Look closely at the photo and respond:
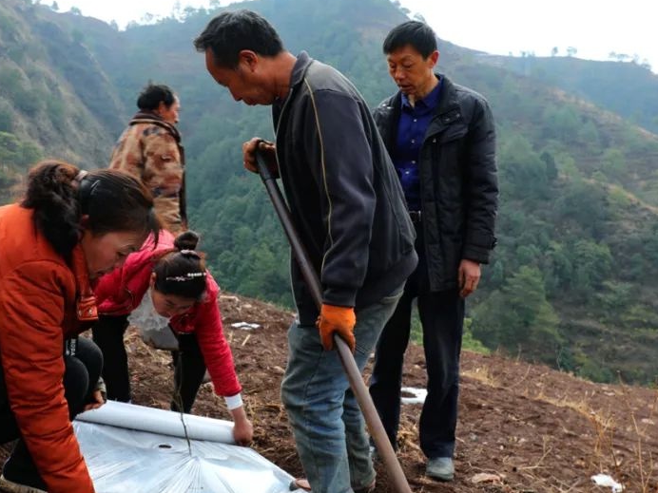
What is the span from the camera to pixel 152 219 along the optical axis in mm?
1773

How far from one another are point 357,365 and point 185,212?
2223mm

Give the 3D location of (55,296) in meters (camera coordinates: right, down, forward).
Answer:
(-0.70, 0.13, 1.69)

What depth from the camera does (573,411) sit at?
540 cm

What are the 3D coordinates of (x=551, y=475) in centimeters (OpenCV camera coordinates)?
(115, 119, 367)

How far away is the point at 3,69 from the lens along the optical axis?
47.1m

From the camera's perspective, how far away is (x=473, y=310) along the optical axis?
34.8 meters

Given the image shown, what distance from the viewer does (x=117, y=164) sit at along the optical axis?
11.5 feet

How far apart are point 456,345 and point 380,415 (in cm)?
42

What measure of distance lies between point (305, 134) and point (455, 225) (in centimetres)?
108

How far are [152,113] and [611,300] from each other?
36050mm

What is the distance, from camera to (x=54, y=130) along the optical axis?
48377 millimetres

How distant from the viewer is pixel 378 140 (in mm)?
2021

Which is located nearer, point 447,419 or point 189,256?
point 189,256

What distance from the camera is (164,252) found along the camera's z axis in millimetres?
2547

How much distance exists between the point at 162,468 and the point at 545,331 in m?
29.6

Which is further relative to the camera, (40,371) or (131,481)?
(131,481)

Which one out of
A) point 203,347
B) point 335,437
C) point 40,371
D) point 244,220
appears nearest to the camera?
point 40,371

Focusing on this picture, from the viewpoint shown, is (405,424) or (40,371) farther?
(405,424)

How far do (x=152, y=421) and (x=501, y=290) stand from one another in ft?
106

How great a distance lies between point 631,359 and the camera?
3293 centimetres

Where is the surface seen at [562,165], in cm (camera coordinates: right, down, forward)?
(1627, -566, 5014)

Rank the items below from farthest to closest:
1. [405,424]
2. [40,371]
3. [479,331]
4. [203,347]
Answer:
1. [479,331]
2. [405,424]
3. [203,347]
4. [40,371]
